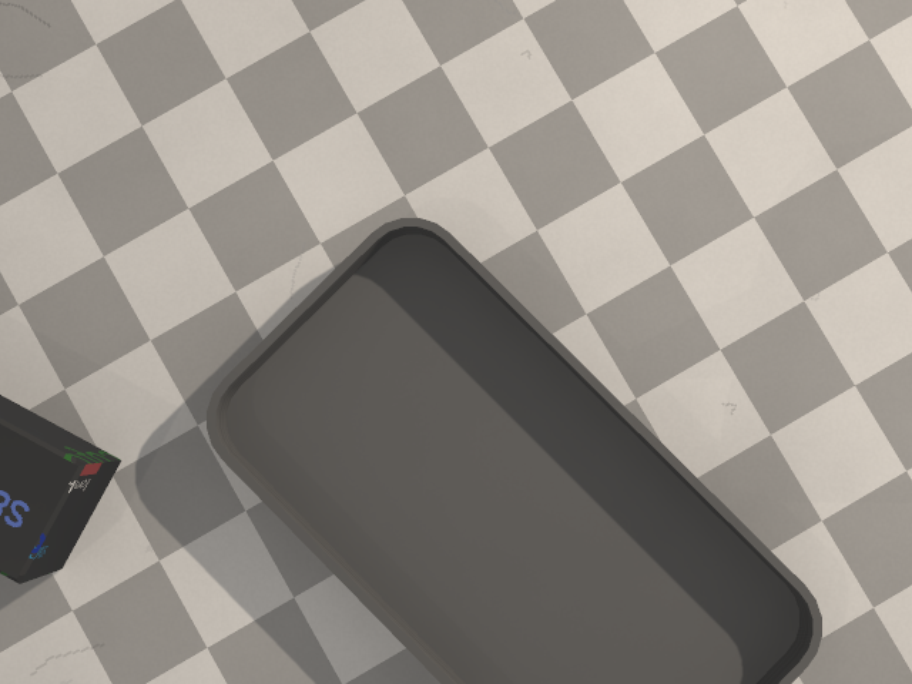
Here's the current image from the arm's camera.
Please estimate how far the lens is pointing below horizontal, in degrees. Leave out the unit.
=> 86
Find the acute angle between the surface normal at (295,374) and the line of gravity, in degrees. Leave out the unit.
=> 0
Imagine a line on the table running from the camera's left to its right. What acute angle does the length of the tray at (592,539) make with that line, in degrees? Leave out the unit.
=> 45
